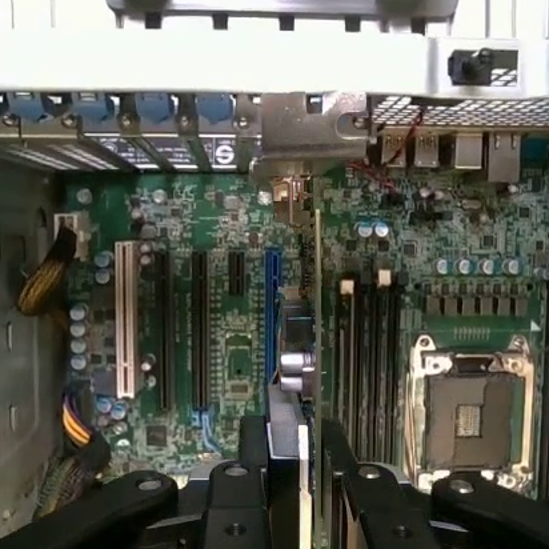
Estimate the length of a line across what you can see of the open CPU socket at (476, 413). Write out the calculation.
Real size: about 7.6 cm
Edges: (405, 413), (532, 413)
Apparent size = 532 - 405 = 127 px
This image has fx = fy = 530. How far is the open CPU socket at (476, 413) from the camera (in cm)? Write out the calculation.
Distance = focal length * real size / apparent size = 530 * 7.6 / 127 = 31.7 cm
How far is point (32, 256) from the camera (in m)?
0.266
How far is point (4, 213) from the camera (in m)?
0.234
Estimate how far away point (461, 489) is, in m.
0.100
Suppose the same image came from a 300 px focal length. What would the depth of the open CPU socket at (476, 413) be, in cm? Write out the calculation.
Distance = focal length * real size / apparent size = 300 * 7.6 / 127 = 18.0 cm
